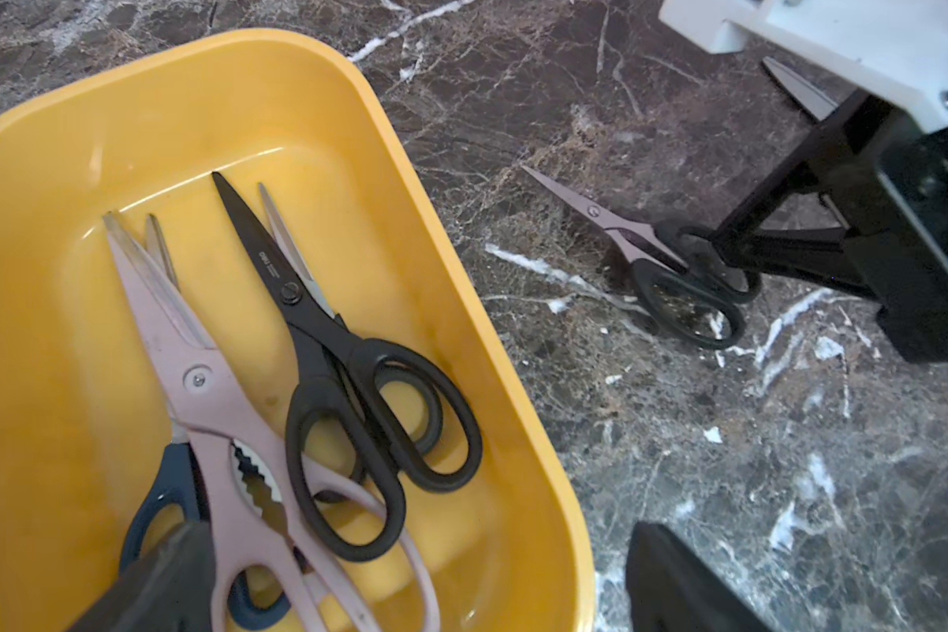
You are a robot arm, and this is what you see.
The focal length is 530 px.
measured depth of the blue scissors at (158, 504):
20.2 centimetres
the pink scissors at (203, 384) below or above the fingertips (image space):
above
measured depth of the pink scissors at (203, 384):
21.3 centimetres
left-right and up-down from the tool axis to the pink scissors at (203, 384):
left by 8.6 centimetres, down by 5.3 centimetres
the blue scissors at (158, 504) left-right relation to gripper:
left
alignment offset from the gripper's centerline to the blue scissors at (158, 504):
left by 9.9 centimetres, down by 8.4 centimetres
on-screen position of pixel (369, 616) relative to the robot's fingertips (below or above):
below
